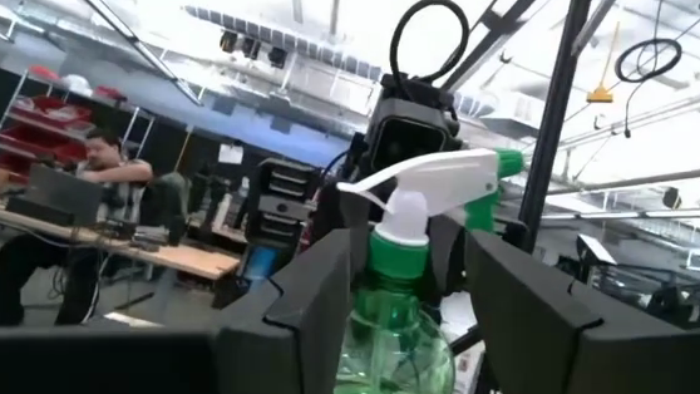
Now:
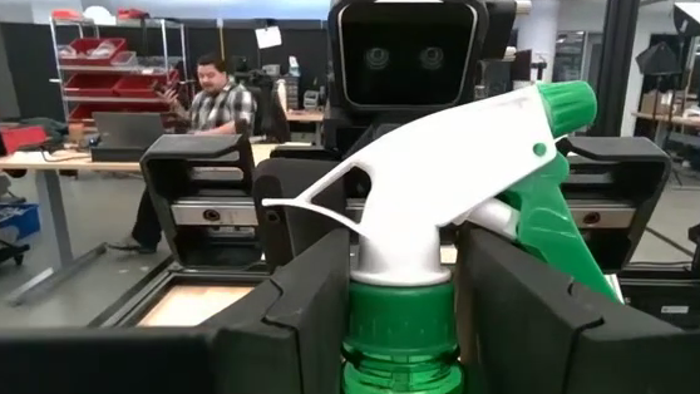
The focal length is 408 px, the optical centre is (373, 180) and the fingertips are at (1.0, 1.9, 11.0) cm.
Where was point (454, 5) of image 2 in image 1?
[436, 132]
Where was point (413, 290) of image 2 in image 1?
[410, 248]
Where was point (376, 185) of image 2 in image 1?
[401, 186]
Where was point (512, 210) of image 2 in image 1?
[466, 213]
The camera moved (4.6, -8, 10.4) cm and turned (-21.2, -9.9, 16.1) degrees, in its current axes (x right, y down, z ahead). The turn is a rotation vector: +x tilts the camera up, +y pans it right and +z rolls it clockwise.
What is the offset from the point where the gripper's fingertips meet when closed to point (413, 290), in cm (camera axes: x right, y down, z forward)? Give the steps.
In image 1: (410, 248)
Lens distortion: small
Corrected for the turn = (410, 248) rotated by (21.2, 9.9, -16.1) degrees = (480, 72)
Parallax in y = 72 - 290 = -218 px
Pixels from centre = 72 - 180 = -108 px
Depth = (focal length · move down - pixels from centre · move ahead) / parallax = (408 · (-8) - (-108) · 10.4) / (-218) = (-3264 - (-1123.2)) / (-218) = -2140.8 / (-218) = 9.8 cm
Right of the camera = (x - centre x) · depth / focal length = (413 - 373) · 9.8 / 408 = 1.0 cm
Down from the camera = (y - centre y) · depth / focal length = (290 - 180) · 9.8 / 408 = 2.6 cm
Offset = (right, down, depth) - fingertips = (1.0, 2.6, 9.8) - (1.0, 1.9, 11.0) = (0.0, 0.7, -1.2) cm
If I closed now, would that point be between the fingertips? yes
